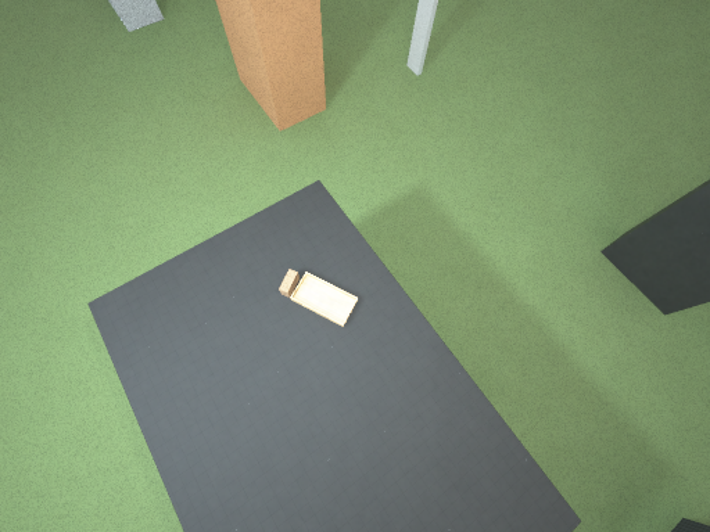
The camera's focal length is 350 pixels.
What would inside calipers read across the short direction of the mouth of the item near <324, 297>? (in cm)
8 centimeters.
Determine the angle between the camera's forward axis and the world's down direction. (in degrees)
23 degrees.
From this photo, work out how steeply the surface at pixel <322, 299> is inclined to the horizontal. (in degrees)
0 degrees.
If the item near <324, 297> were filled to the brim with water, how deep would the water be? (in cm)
2 centimeters.
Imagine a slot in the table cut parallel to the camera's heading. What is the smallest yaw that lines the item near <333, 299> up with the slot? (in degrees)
67 degrees.
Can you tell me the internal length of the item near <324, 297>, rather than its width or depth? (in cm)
16 centimeters.
